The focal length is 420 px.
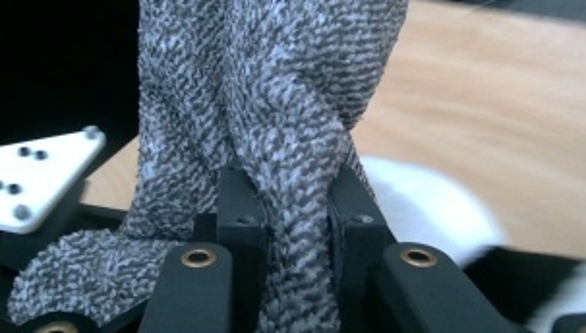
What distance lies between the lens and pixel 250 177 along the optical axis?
90 millimetres

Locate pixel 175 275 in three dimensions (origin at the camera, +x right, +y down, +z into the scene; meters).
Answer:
(-0.019, 0.017, 0.065)

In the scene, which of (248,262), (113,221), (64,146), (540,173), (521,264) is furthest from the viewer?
(540,173)

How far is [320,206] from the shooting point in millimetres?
85

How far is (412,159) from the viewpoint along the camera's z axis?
1.085ft

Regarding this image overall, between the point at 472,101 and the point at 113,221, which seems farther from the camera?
the point at 472,101

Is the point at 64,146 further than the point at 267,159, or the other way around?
the point at 64,146

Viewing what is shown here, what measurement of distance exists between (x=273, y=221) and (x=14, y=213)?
123mm

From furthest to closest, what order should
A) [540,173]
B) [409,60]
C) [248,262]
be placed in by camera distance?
[409,60]
[540,173]
[248,262]

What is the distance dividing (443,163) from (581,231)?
91mm

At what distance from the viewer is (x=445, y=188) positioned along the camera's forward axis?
306 millimetres

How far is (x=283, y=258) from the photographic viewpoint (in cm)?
8.2

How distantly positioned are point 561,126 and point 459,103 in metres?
0.071

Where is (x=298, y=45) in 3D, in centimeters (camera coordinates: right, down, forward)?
(0.1, -2.5, 8.6)

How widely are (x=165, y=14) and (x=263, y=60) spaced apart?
2.7 centimetres

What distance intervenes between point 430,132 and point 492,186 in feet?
0.217

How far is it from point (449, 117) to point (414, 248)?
292mm

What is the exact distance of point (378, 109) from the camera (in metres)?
0.376

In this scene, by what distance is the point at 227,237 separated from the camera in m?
0.076

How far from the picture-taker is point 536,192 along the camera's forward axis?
0.931 feet

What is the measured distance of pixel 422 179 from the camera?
0.317 meters

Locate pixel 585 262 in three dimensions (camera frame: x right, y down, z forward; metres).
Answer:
(0.161, 0.053, 0.250)

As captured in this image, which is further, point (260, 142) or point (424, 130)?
point (424, 130)
